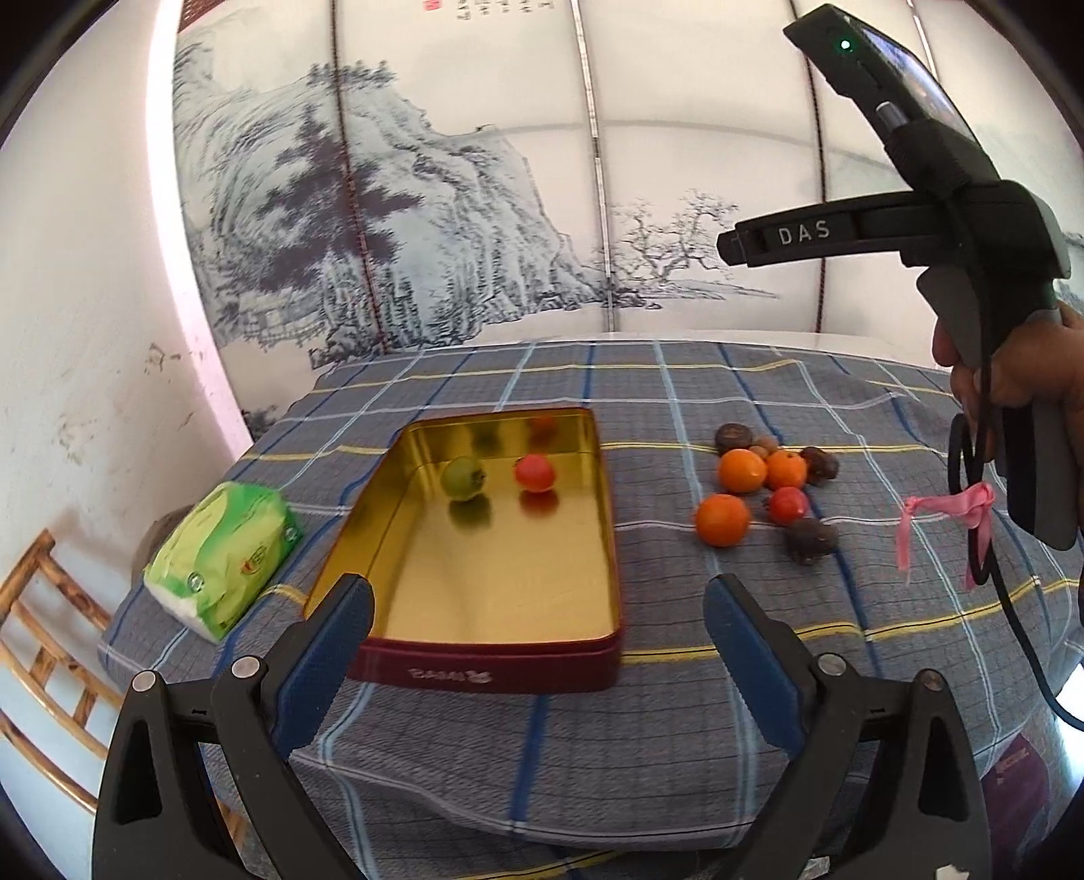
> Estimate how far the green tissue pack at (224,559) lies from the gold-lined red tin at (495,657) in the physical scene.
22.3 cm.
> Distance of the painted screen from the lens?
70.7 cm.
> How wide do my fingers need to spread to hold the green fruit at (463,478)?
3.6 cm.
